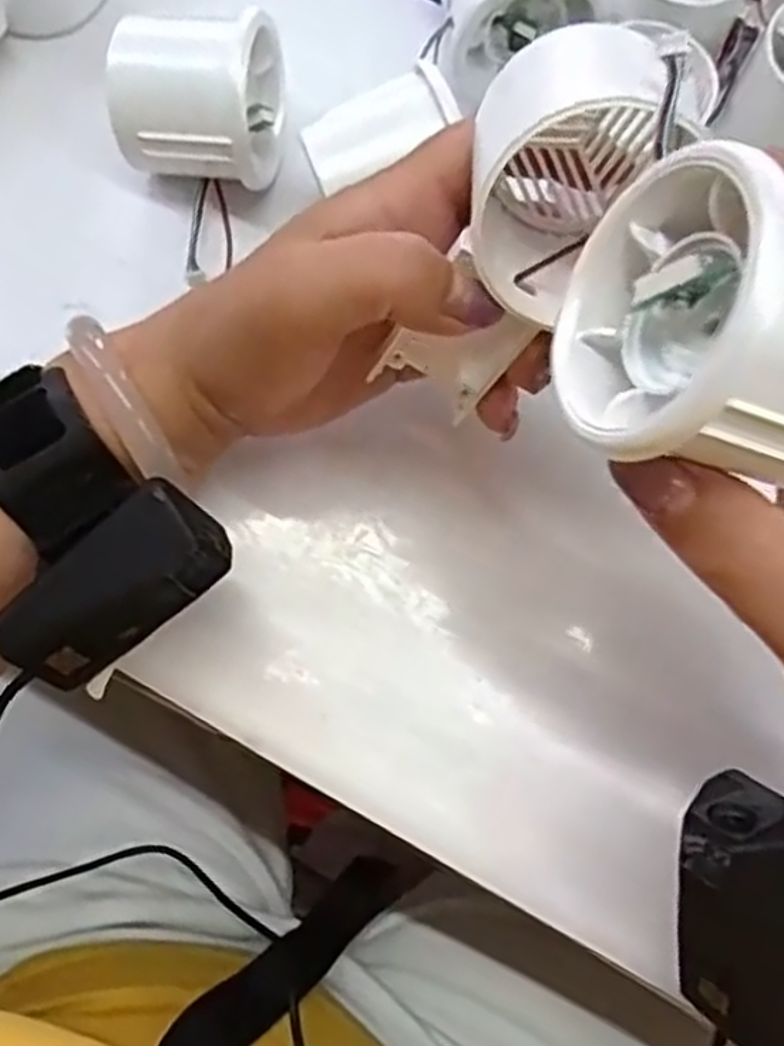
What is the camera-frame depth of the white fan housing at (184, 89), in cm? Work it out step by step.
Edges: (251, 8), (252, 192)
Physical span parallel to the image plane ≈ 6.7 cm
Span in the image = √((252 - 251)² + (192 - 8)²) = 184 px
Focal length ≈ 920 px
Distance from the camera = focal length · physical span / span in the image = 920 · 6.7 / 184 = 33.5 cm
